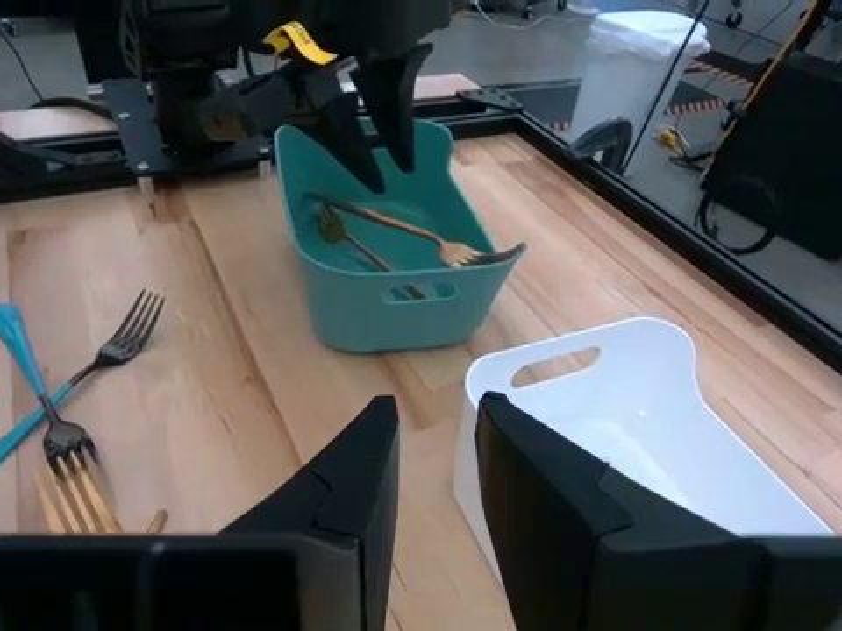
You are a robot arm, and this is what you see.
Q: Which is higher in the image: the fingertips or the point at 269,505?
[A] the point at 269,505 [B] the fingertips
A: B
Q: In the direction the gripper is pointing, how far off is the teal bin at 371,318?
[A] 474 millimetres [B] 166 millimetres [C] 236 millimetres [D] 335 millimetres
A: C
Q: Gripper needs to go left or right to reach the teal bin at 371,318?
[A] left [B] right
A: A
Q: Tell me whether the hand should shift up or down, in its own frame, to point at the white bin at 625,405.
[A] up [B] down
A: B
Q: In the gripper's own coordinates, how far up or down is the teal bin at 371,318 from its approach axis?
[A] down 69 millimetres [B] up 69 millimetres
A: A
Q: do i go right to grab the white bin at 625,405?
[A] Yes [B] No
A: A
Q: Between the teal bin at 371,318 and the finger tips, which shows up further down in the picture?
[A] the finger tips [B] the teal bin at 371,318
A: A
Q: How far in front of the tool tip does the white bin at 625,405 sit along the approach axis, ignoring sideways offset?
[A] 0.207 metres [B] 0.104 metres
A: A
